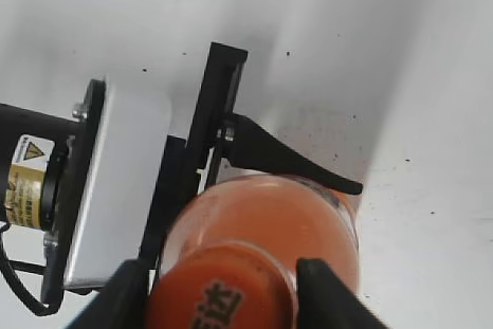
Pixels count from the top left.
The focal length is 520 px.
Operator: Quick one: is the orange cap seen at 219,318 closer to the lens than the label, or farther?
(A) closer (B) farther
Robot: A
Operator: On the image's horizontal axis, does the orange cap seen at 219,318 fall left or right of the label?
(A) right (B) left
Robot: A
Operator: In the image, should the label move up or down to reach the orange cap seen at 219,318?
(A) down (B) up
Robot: A
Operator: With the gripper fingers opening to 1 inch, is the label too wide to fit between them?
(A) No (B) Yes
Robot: A
